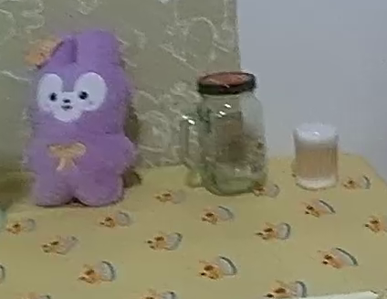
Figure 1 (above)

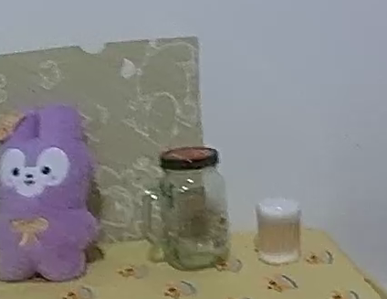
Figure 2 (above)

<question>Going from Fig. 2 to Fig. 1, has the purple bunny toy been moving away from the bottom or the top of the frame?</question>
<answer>The bottom</answer>
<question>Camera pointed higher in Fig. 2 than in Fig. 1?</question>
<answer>Yes</answer>
